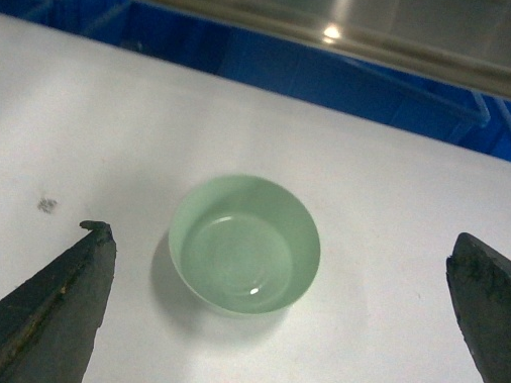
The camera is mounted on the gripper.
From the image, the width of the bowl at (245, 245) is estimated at 11.8 centimetres.
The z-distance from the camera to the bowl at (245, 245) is 35.6 centimetres.
